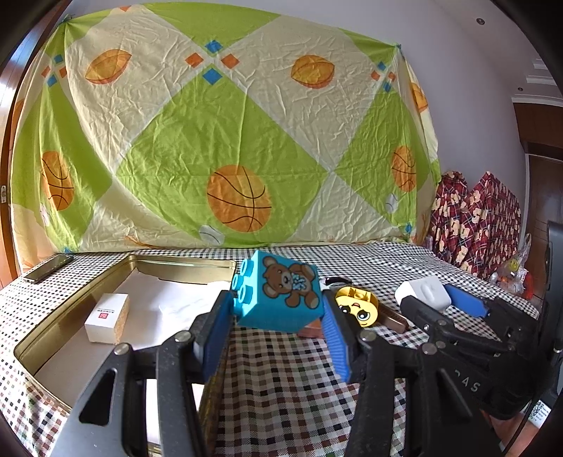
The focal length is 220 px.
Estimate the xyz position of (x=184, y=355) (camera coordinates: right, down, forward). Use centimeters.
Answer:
(-3.3, 4.2, 6.6)

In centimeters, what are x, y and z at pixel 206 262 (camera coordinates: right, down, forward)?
(-10.9, 3.5, 32.8)

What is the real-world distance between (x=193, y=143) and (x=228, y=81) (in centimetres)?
18.0

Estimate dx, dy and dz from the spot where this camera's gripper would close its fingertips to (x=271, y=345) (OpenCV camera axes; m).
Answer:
(-0.004, 0.082, 0.087)

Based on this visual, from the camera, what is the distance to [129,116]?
350mm

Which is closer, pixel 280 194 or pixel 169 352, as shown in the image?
pixel 169 352

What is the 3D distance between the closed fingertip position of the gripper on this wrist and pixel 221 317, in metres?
0.045

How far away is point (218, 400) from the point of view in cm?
13.0

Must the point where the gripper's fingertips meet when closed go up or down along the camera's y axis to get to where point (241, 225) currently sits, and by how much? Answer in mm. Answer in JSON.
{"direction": "up", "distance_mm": 71}

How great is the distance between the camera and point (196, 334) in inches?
3.06

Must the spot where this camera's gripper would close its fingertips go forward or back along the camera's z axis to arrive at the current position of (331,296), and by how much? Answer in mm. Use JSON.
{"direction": "back", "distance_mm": 24}

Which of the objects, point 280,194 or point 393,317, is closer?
point 393,317

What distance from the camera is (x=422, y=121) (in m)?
0.587

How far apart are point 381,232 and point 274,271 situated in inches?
24.82

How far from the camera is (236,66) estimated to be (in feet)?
1.288

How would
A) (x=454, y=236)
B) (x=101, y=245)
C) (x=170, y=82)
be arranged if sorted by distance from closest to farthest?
1. (x=170, y=82)
2. (x=101, y=245)
3. (x=454, y=236)

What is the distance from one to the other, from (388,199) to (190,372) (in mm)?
702

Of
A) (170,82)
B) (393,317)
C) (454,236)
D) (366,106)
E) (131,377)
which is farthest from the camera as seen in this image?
(454,236)

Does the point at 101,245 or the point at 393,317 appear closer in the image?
the point at 393,317

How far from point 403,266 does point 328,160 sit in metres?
0.333

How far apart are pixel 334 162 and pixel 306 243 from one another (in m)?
0.233

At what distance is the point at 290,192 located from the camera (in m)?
0.521

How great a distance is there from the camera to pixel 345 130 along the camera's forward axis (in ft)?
1.704

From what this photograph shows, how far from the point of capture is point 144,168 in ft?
1.320

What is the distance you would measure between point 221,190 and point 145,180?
0.184 metres

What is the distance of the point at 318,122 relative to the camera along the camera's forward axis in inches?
19.39

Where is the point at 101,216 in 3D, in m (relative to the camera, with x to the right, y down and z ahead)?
(-0.432, -0.059, 0.403)
